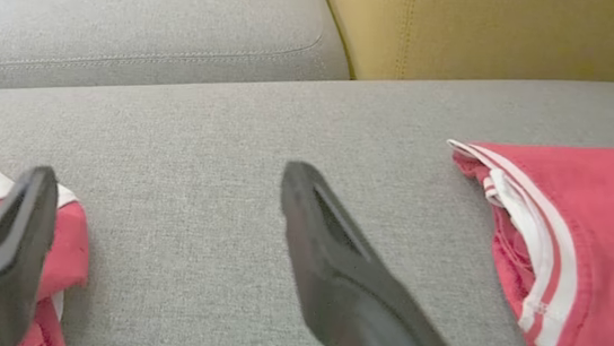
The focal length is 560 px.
For pixel x=303, y=119 and pixel x=169, y=210, whose distance to the camera is larger? pixel x=303, y=119
Estimate how far pixel x=290, y=3 lies from pixel x=20, y=213 in the physical scene. Measure in millimetres. A rough figure will do. 688
Does pixel x=290, y=3 lie beyond 400 mm of the camera? yes
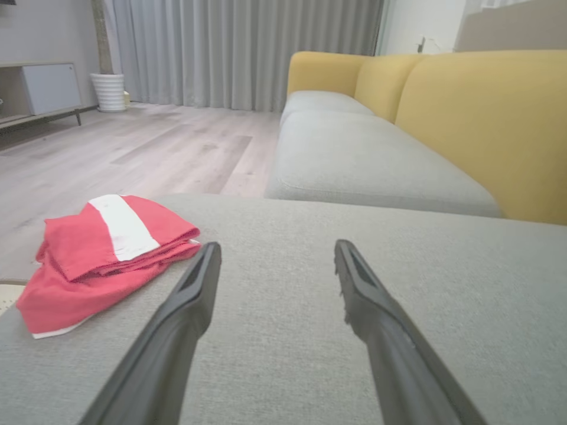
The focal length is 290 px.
For pixel x=396, y=38 and pixel x=458, y=359, whose distance to the camera is larger? pixel x=396, y=38
Estimate how far pixel x=49, y=329 lies from pixel x=458, y=359 in the physical scene. Measure in millimetres. A rough figure will do. 356
Does pixel x=297, y=345 lie beyond 500 mm of the camera? no
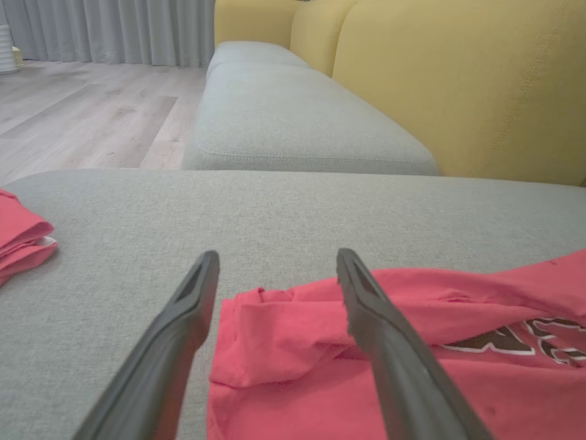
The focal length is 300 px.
For pixel x=65, y=381 and pixel x=2, y=146, whose distance to the camera is larger? pixel x=2, y=146
Estimate how far pixel x=2, y=146 lies from pixel x=19, y=236 in the physical scene. Measure in millimetres. A rough figure will do. 1537
Does pixel x=481, y=222 lie beyond 700 mm of the camera? no
